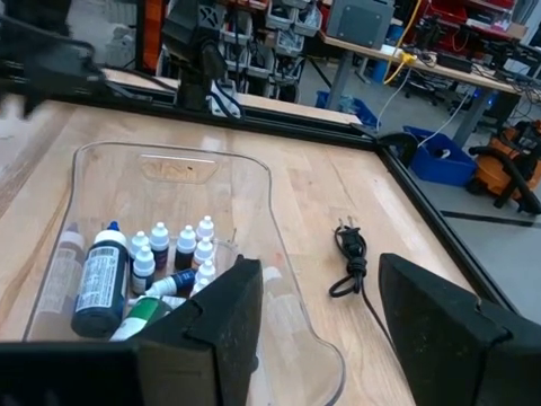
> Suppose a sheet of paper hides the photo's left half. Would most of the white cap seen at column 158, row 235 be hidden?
yes
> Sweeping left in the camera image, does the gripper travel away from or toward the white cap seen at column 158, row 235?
toward
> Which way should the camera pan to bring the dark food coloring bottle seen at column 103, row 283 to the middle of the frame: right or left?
left
